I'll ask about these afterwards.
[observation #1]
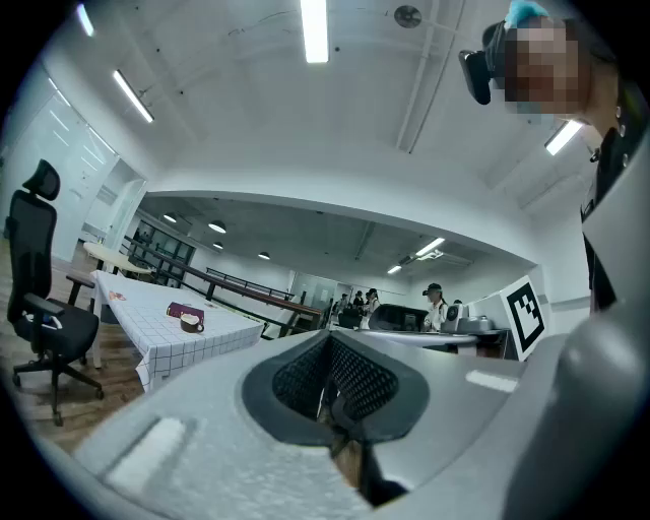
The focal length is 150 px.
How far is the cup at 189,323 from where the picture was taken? approx. 0.55 m
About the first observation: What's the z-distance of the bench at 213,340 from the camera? approx. 0.63 m
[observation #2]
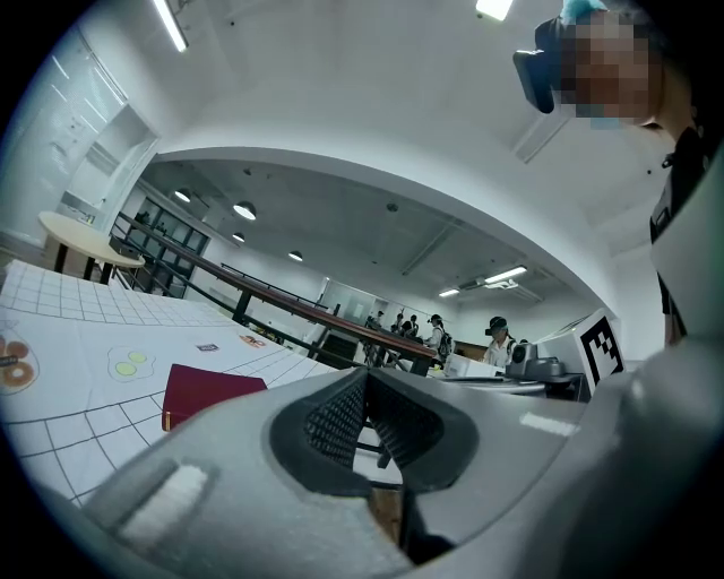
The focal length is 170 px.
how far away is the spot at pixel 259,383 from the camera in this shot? approx. 0.34 m
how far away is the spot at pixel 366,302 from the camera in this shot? approx. 5.51 m
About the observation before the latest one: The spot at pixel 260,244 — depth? approx. 6.41 m
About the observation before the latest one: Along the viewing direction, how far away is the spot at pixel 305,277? approx. 5.99 m
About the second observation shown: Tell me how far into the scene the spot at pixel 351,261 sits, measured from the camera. approx. 5.64 m
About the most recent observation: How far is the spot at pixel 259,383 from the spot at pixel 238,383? approx. 0.05 m
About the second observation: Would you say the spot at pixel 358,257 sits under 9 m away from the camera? yes
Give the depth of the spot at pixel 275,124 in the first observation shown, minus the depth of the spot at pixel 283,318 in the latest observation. -3.15 m
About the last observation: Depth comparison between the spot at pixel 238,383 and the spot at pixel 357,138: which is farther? the spot at pixel 357,138
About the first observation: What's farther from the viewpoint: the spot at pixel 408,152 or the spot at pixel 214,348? the spot at pixel 408,152
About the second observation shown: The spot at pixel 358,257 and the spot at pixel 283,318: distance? approx. 3.25 m
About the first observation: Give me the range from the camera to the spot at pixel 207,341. approx. 0.59 m
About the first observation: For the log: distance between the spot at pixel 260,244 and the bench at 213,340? approx. 6.30 m
